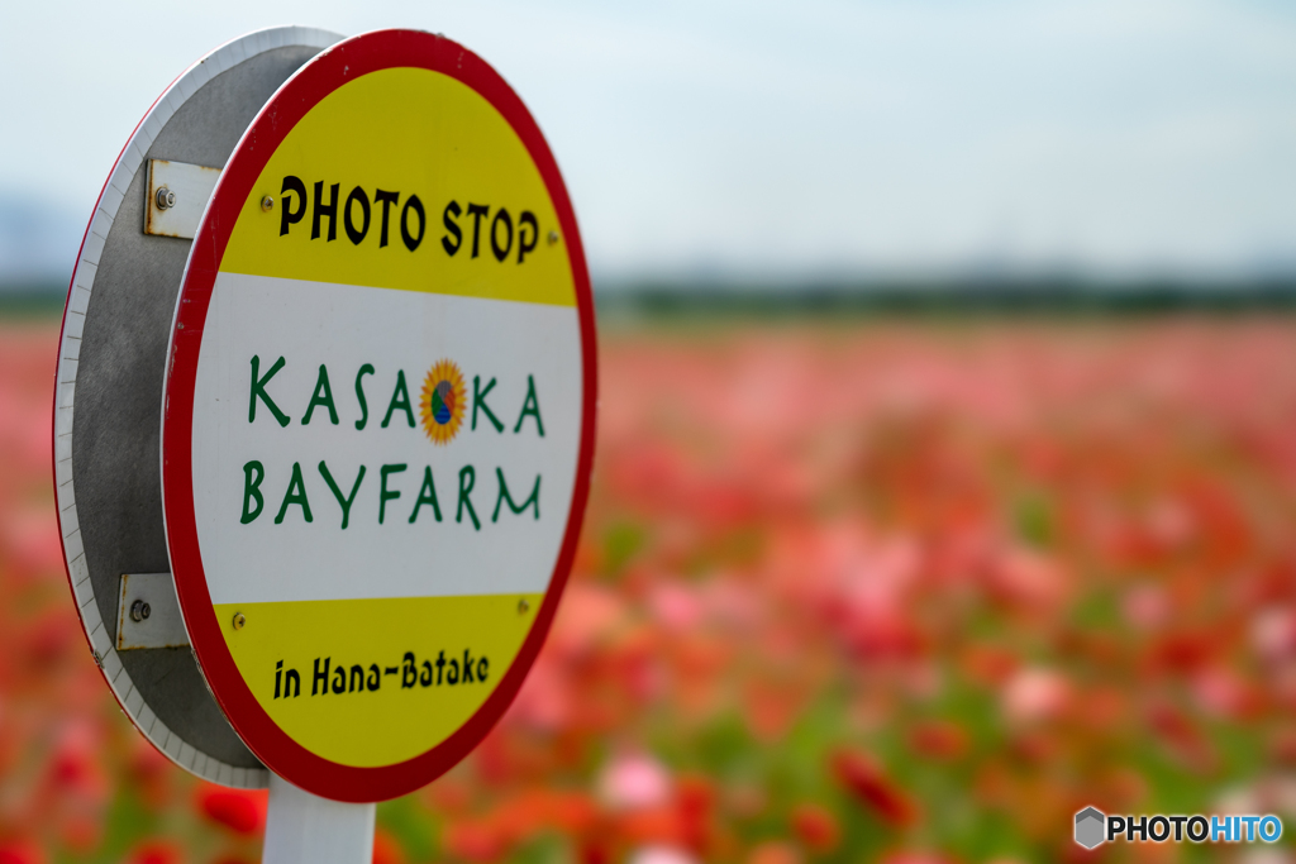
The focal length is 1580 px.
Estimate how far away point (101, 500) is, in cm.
91.4
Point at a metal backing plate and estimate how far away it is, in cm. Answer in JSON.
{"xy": [130, 395], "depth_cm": 92.8}
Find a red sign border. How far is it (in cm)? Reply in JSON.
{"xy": [182, 409], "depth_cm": 89.4}
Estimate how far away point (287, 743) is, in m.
0.958
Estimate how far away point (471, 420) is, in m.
1.058
